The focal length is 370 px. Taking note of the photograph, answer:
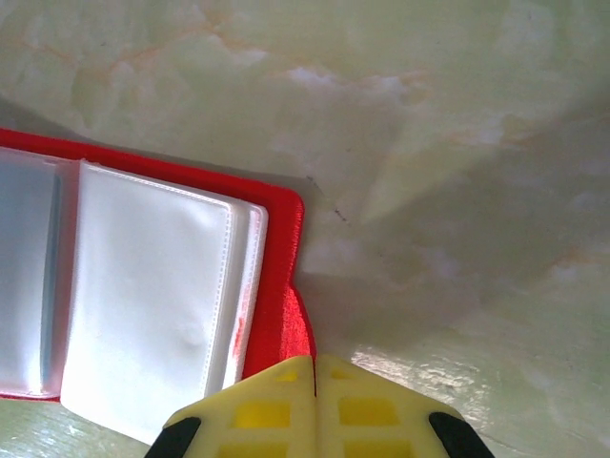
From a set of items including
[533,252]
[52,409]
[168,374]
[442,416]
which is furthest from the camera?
[52,409]

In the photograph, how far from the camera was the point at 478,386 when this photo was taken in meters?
0.11

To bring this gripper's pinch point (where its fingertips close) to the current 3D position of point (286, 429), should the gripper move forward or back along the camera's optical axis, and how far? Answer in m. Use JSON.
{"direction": "back", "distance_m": 0.032}

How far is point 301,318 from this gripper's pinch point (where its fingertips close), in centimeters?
2.9

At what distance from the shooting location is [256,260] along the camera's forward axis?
0.385ft

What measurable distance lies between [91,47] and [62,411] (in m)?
0.15

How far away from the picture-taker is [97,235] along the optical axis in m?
0.13

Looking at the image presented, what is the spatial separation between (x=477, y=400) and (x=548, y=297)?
3.8 cm

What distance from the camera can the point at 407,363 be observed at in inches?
4.60

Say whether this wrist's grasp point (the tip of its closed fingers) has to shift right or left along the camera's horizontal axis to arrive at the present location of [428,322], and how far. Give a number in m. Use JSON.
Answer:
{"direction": "right", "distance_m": 0.035}

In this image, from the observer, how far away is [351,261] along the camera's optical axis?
117 millimetres

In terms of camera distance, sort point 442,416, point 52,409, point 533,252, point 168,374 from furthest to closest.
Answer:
point 52,409, point 168,374, point 533,252, point 442,416

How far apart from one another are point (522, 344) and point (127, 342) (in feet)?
0.42

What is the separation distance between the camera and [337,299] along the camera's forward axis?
0.12m

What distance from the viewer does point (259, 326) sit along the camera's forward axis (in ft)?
0.41

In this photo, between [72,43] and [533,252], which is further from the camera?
[72,43]

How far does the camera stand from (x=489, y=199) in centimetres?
10.5

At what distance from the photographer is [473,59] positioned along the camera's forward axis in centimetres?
10.1

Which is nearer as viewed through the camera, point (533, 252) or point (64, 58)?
point (533, 252)

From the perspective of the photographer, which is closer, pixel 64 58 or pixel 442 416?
pixel 442 416

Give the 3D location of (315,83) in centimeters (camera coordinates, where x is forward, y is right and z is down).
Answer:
(11.3, 0.2, -4.4)

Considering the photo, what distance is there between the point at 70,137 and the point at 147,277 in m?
0.06

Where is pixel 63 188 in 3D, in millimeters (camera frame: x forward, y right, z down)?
(129, -86, -14)

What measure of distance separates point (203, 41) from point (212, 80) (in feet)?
0.04

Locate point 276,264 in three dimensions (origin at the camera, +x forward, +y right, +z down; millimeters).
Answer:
(121, -10, 11)

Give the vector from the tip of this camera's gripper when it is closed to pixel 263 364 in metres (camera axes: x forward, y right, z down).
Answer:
(0.033, -0.017, 0.009)

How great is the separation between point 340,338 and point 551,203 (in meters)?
0.07
